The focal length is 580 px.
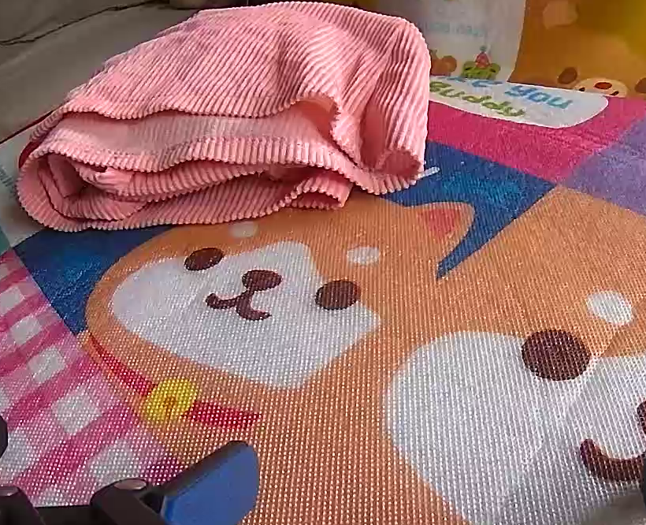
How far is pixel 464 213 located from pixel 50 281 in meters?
0.190

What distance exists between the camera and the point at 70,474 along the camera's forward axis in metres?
0.164

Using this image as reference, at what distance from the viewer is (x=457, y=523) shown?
135 mm

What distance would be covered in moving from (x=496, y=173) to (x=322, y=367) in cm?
13.9

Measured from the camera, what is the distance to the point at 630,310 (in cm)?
18.5

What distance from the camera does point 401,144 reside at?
0.827 feet

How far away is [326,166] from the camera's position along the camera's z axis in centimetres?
25.3

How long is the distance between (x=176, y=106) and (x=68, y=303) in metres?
0.103

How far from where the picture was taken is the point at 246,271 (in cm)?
23.4

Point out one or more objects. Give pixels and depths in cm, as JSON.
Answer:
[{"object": "garment", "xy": [237, 115], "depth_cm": 26.5}]

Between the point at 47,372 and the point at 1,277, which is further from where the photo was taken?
the point at 1,277

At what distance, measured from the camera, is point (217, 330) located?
20.9 cm

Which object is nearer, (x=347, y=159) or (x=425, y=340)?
(x=425, y=340)

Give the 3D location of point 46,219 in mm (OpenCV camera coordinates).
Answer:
(-148, -25, 288)

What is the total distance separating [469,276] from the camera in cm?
21.3

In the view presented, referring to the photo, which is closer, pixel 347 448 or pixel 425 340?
pixel 347 448

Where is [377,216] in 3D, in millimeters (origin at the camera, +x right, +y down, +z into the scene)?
(23, -20, 253)

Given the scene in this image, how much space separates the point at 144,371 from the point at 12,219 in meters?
0.178
